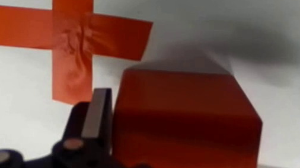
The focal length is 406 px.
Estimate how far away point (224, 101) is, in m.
0.150
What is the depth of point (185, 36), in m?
0.177
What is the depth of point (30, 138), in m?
0.192
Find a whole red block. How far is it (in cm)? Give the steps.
Location: (186, 128)
Edge pixels: (113, 117), (261, 135)
Apparent size = √((261 − 113)² + (135 − 117)²) = 149 px
Real size ≈ 5.0 cm
Distance = focal length × real size / apparent size = 406 × 5.0 / 149 = 13.6 cm
